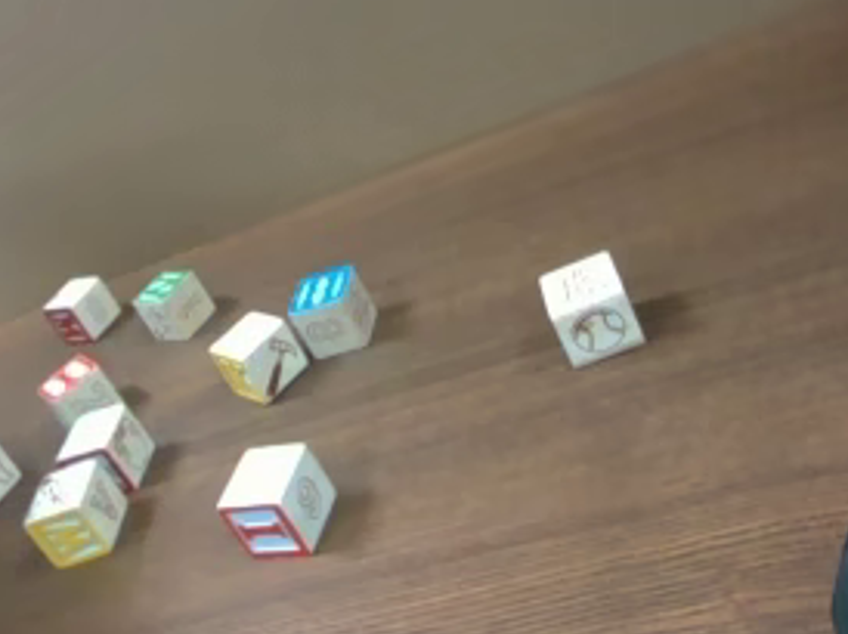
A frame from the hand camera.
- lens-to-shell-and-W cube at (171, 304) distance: 22 in
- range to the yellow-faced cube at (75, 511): 17 in
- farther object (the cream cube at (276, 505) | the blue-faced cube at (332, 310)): The blue-faced cube
